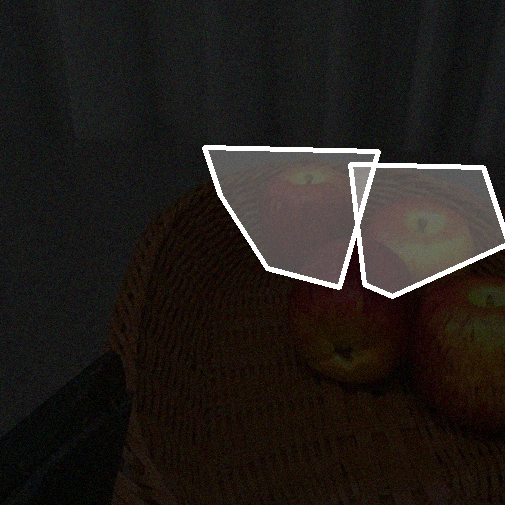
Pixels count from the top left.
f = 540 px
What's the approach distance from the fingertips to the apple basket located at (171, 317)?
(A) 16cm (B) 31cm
A
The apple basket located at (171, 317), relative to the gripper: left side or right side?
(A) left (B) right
A
